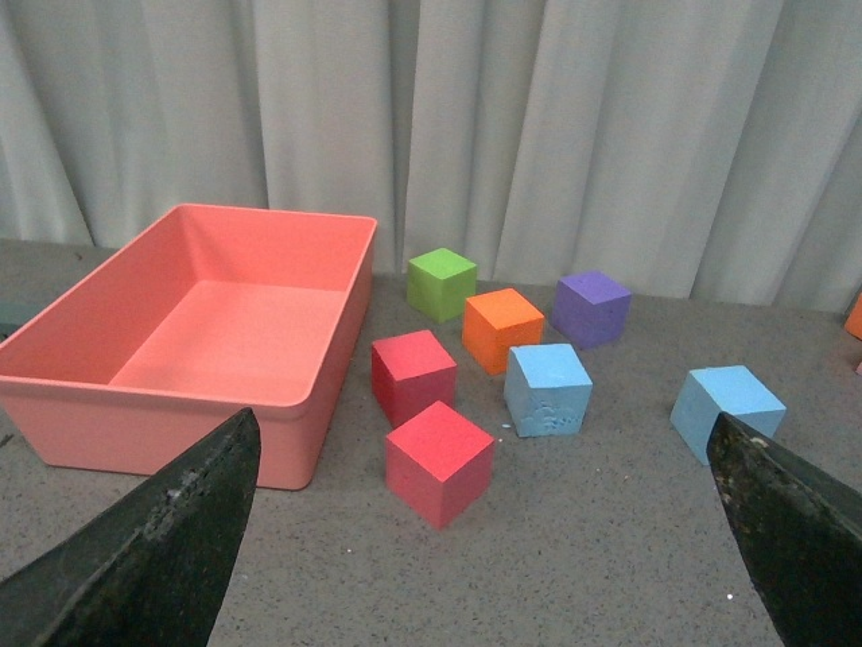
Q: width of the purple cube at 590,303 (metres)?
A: 0.079 metres.
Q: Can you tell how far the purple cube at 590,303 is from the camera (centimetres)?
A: 57.8 centimetres.
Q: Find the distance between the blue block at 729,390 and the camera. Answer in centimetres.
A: 46.5 centimetres.
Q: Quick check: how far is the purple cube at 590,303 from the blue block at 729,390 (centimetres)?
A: 16.5 centimetres.
